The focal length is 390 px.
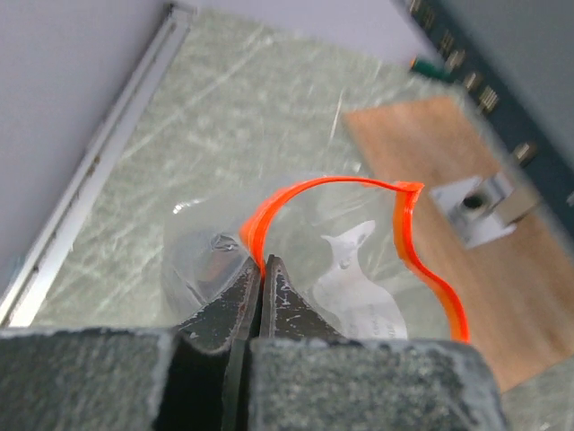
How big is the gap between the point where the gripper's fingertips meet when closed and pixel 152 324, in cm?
32.1

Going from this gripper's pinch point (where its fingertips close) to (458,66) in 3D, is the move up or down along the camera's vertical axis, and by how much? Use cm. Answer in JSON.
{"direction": "up", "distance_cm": 13.6}

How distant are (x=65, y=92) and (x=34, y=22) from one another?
0.094m

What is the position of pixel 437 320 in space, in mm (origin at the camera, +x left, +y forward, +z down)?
(-191, 490, 133)

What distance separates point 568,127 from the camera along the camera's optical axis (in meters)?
0.251

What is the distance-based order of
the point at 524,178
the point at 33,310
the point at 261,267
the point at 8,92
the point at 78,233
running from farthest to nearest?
the point at 78,233
the point at 33,310
the point at 8,92
the point at 524,178
the point at 261,267

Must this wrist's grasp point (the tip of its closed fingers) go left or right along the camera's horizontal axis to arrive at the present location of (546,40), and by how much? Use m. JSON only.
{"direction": "right", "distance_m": 0.200}

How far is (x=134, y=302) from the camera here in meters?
0.427

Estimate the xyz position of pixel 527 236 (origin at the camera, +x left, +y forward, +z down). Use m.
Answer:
(-0.355, 0.568, 0.031)

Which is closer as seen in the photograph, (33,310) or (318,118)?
(33,310)

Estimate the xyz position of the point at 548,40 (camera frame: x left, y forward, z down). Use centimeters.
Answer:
(-19.5, 28.7, -13.0)

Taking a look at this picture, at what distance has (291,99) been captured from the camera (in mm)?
627

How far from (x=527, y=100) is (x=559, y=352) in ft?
1.262

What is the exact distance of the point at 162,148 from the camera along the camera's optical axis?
53.3cm

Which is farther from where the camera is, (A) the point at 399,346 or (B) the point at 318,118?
(B) the point at 318,118

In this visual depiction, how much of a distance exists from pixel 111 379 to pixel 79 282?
45.4 centimetres

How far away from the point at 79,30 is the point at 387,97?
1.562 ft

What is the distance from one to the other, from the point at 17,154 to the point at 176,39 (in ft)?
1.165

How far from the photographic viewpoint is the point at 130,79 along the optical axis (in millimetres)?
619

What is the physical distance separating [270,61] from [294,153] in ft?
0.642

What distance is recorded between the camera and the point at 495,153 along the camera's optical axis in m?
0.647

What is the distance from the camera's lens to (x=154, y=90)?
58.3cm

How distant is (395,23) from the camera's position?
707mm

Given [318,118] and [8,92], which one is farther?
[318,118]

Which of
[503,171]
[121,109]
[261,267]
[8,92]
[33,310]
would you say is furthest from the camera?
[503,171]

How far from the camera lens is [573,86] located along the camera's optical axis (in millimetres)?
267

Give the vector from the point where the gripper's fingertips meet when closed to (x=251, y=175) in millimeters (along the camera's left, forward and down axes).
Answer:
(42, 390, -74)
